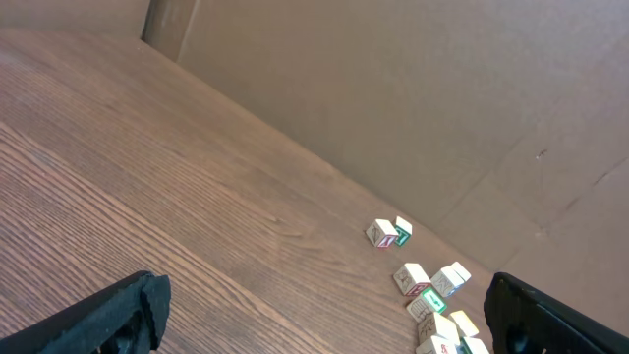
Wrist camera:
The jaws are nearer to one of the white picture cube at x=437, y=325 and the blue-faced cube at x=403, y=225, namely the white picture cube.
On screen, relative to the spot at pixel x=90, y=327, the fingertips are higher.
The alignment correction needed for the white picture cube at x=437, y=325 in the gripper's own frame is 134 mm right and 226 mm down.
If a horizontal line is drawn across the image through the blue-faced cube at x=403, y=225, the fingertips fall below it.
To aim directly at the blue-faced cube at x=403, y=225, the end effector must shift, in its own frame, down.
